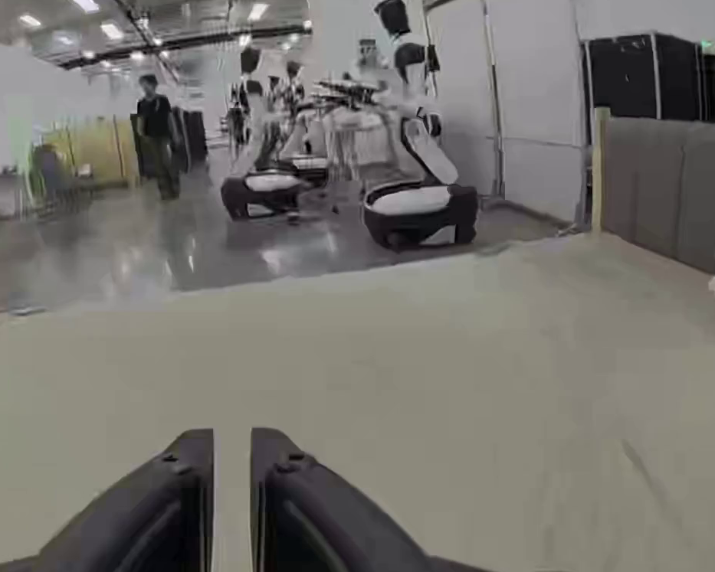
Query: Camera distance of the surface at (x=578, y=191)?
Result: 8.8 ft.
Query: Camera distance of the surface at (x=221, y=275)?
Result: 8.4 ft.
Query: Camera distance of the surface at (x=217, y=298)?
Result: 3.3 ft.
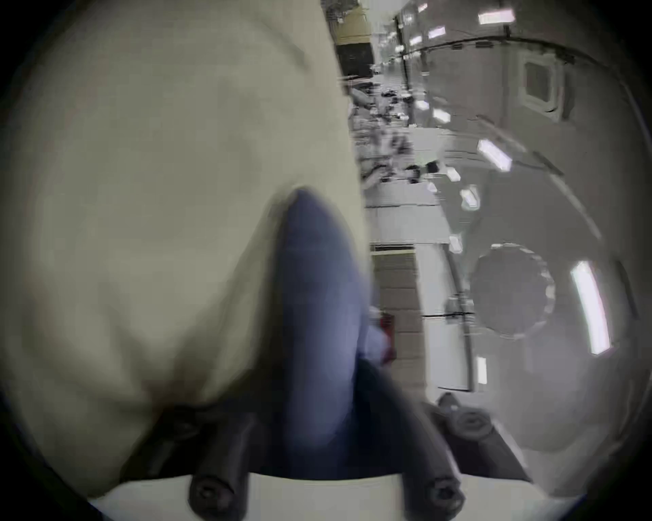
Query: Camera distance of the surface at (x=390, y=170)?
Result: 7.6 ft.
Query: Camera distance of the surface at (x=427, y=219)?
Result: 10.1 ft.
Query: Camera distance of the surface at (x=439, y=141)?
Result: 14.5 ft.
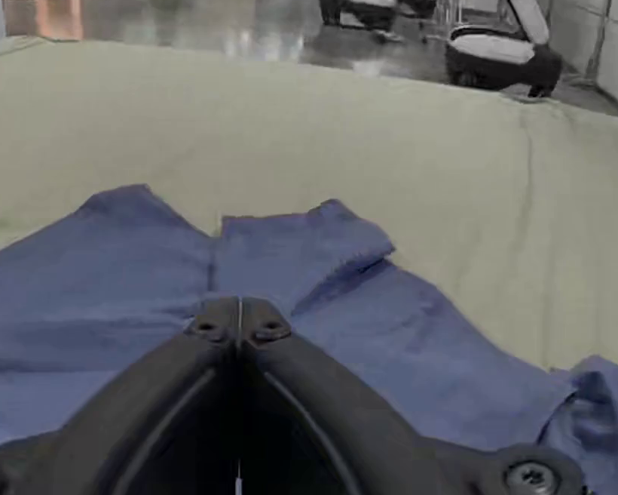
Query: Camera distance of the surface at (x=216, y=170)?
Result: 1.8 ft.
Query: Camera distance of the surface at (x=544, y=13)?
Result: 10.9 ft.
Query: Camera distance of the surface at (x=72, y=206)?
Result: 1.4 ft.
